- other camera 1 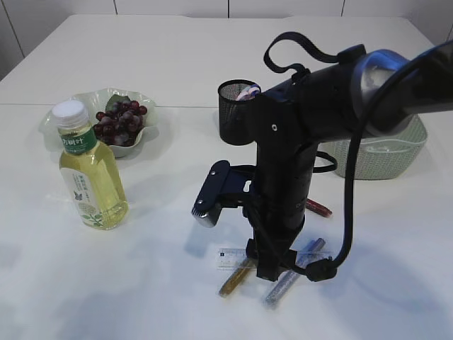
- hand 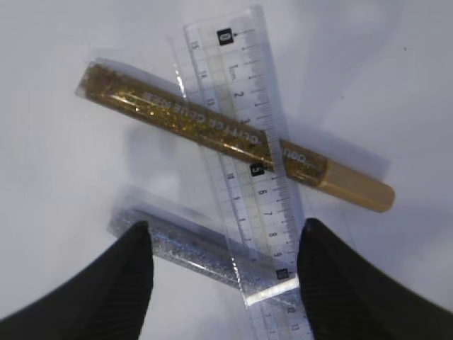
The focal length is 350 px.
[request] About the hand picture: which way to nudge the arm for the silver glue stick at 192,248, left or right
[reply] Left.
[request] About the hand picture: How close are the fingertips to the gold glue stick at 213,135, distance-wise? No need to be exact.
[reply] 4 centimetres.
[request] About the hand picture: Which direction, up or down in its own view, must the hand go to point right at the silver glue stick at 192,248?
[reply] Down.
